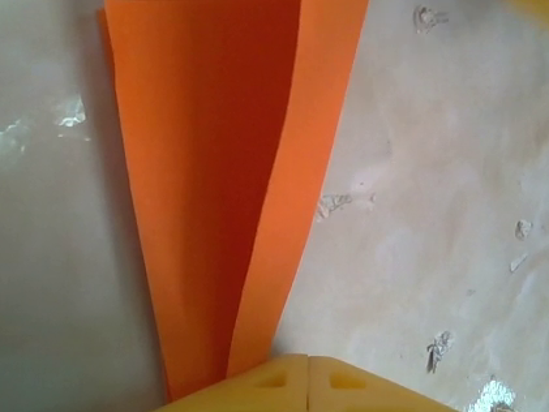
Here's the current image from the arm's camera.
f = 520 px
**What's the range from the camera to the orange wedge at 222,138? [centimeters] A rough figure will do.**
8 cm

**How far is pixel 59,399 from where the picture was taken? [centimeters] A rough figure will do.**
7 cm

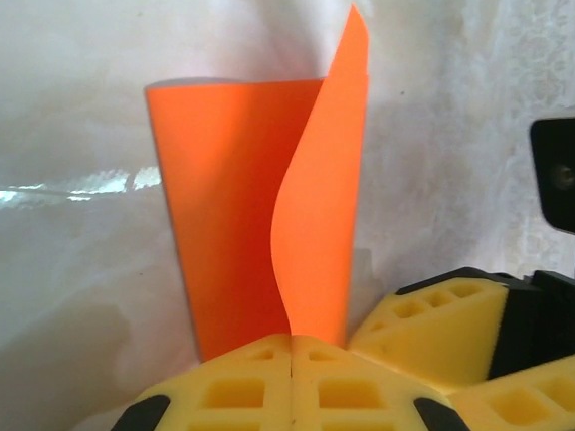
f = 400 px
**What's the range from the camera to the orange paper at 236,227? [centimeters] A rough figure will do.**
10 cm

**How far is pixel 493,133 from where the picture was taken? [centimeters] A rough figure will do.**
24 cm

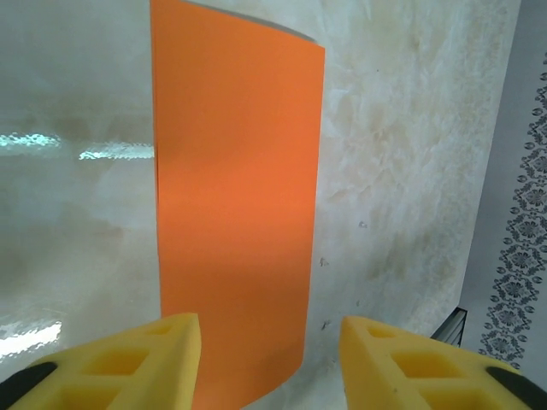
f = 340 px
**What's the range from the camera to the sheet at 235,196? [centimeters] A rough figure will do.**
16 cm

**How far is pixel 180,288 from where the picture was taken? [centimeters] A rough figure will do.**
14 cm

